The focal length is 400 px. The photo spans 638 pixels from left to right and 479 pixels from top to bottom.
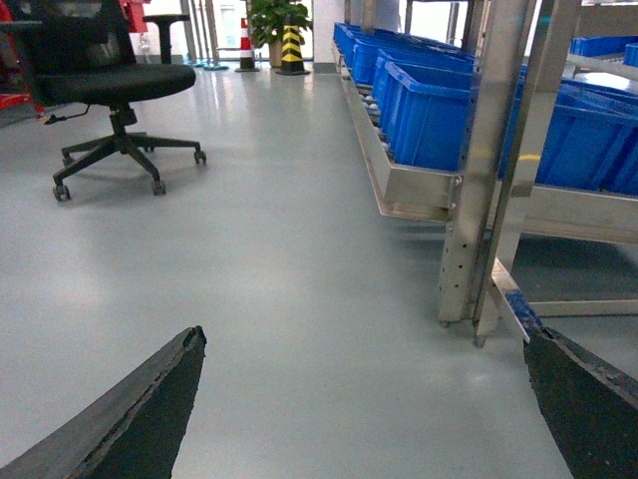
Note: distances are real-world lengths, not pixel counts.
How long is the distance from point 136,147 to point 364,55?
1.000m

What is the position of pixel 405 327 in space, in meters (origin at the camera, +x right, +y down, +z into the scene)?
(0.181, 0.185, 0.926)

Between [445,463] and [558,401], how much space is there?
0.664m

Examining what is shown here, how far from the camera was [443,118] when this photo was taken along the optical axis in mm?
767

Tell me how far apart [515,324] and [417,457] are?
28.3 centimetres

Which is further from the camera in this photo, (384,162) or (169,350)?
(384,162)

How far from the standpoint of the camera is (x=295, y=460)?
0.653 metres

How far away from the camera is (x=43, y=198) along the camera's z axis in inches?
60.67

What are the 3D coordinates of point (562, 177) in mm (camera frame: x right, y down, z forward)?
(502, -153, 846)

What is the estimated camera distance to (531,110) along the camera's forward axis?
0.608m

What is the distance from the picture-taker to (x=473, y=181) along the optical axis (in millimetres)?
726

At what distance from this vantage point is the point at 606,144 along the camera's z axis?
31.72 inches

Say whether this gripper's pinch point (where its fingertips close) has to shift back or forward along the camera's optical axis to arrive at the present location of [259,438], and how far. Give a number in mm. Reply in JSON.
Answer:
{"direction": "forward", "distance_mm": 585}

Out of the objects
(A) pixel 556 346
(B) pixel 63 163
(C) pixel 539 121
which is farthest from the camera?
(B) pixel 63 163

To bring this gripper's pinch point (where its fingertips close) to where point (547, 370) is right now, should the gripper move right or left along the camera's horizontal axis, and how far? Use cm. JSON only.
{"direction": "right", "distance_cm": 4.1}

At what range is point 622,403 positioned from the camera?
0.228 ft

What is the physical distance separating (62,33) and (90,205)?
65.1 cm

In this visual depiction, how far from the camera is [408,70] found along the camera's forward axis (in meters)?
1.022

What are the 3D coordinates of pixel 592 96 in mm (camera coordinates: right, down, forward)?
(621, -358, 928)

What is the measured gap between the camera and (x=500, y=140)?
27.16 inches

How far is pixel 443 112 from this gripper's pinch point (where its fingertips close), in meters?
0.749

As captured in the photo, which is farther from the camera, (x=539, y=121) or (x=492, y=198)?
(x=492, y=198)

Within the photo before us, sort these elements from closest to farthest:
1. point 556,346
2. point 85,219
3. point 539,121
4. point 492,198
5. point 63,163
point 556,346 → point 539,121 → point 492,198 → point 85,219 → point 63,163

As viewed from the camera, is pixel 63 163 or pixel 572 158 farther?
pixel 63 163

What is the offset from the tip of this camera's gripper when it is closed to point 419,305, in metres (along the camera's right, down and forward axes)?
(0.219, 0.120, 0.890)

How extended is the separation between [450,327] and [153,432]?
91.5 centimetres

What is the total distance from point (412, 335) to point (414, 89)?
0.523m
